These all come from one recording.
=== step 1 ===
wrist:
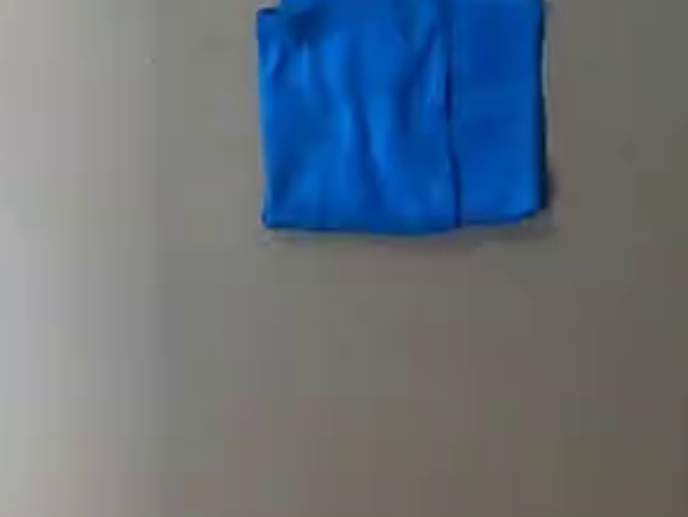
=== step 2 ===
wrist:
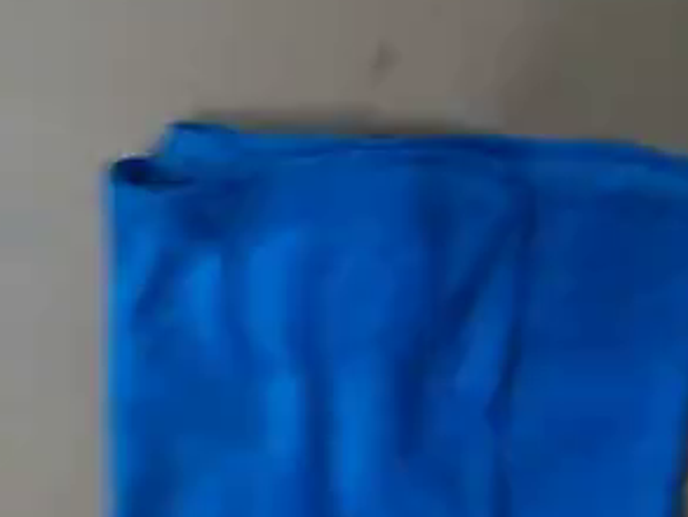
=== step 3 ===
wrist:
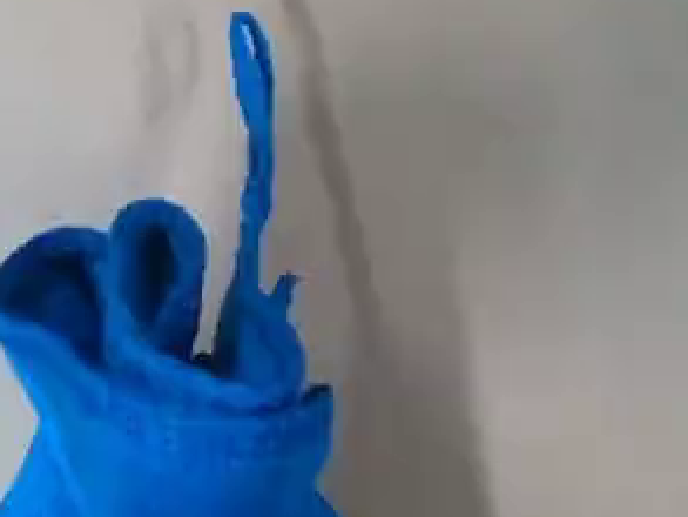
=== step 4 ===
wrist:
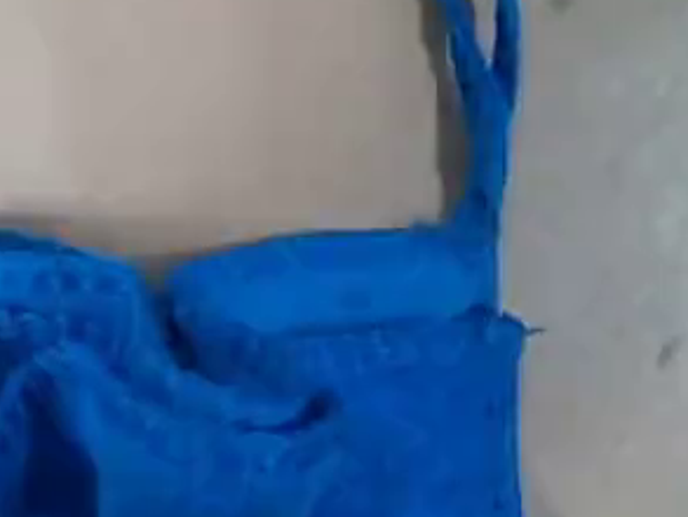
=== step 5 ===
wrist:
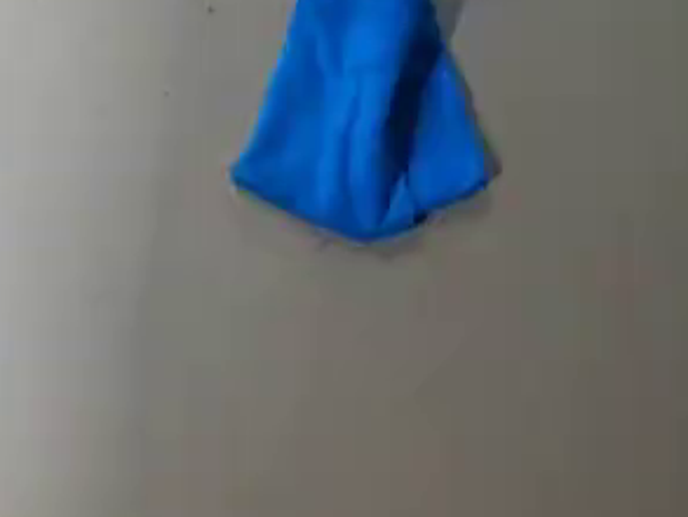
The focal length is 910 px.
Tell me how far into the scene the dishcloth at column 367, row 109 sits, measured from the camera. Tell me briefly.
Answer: 55.3 centimeters or so.
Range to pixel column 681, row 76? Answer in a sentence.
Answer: It's roughly 59.5 centimeters from the lens.
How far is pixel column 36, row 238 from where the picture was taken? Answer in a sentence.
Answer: Pixel column 36, row 238 sits about 54.0 centimeters away.
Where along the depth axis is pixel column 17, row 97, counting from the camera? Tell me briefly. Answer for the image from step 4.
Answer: Maybe 12.8 centimeters.
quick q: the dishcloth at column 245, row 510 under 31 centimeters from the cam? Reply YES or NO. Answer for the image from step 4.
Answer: YES
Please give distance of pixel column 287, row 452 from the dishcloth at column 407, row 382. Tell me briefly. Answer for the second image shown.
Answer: Straight line: 4.0 centimeters.
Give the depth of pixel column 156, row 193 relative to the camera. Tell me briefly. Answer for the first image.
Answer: Around 57.2 centimeters.
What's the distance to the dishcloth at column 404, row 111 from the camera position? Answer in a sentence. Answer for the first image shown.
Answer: I'd say 57.2 centimeters.
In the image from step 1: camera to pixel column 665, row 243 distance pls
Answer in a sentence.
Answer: The camera is 60.1 centimeters from pixel column 665, row 243.
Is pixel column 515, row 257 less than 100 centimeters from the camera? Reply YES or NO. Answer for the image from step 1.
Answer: YES
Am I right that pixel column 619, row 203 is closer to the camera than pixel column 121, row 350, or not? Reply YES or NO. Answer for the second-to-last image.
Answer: NO
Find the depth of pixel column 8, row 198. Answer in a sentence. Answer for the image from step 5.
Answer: I'd estimate 53.6 centimeters.
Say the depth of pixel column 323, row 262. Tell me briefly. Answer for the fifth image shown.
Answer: About 57.0 centimeters.
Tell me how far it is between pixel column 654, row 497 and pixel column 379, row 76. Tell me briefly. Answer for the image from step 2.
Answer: 14.5 centimeters or so.
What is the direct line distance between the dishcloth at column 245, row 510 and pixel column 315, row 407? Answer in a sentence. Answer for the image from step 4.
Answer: It's about 1.9 centimeters.
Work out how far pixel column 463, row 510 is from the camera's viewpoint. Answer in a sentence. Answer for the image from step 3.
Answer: I'd estimate 24.5 centimeters.
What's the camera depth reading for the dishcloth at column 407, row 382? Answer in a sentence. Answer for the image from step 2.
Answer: The depth is 25.9 centimeters.
